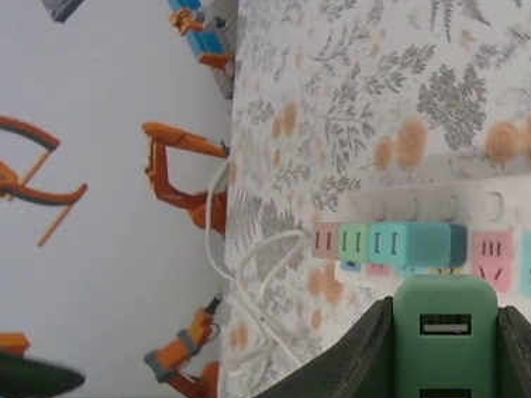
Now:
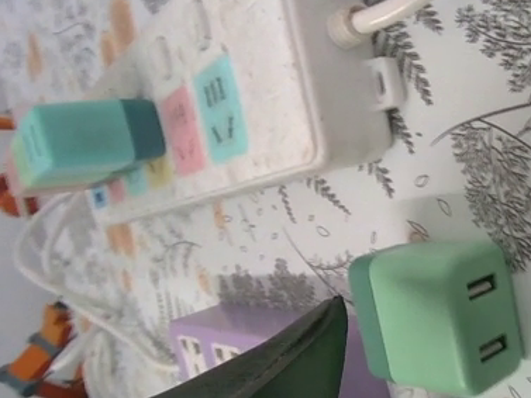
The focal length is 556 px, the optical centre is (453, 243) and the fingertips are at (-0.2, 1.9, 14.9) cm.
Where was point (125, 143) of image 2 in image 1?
[446, 255]
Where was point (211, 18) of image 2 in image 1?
out of view
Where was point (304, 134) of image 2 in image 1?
out of view
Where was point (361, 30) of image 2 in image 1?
out of view
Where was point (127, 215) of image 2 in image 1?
[382, 287]
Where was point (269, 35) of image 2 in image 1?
out of view
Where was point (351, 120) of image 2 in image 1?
out of view
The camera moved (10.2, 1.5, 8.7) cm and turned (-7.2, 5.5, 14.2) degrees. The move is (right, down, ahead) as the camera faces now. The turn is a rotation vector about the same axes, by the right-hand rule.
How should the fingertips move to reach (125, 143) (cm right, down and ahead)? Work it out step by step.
Match in image 1: (446, 255)
Lens distortion: small
Without the rotation = (446, 255) rotated by (7.2, -5.5, -14.2) degrees = (387, 193)
Shift in x = 387 - 125 = 262 px
Pixels from centre = 387 - 453 = -66 px
Depth = (focal length · move right - pixels from centre · move ahead) / shift = (556 · 10.2 - (-66) · 8.7) / 262 = (5671.2 - (-574.2)) / 262 = 6245.4 / 262 = 23.8 cm
Right of the camera ≈ -14.2 cm
Down from the camera ≈ -4.3 cm
From the fingertips = (right, down, depth) - fingertips = (-14.2, -4.3, 23.8) - (-0.2, 1.9, 14.9) = (-14.0, -6.2, 8.9) cm
If I closed now, would that point be between the fingertips? no
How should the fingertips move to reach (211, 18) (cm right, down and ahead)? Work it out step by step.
Match in image 1: out of view, so can't triangulate
Depth by eye ≈ 18.9 cm
Right of the camera = (x - centre x) · depth / focal length = (211 - 453) · 18.9 / 556 = -8.2 cm
Down from the camera = (y - centre y) · depth / focal length = (18 - 243) · 18.9 / 556 = -7.6 cm
From the fingertips = (right, down, depth) - fingertips = (-8.2, -7.6, 18.9) - (-0.2, 1.9, 14.9) = (-8.0, -9.5, 4.0) cm
If I closed now, would that point be between the fingertips? no
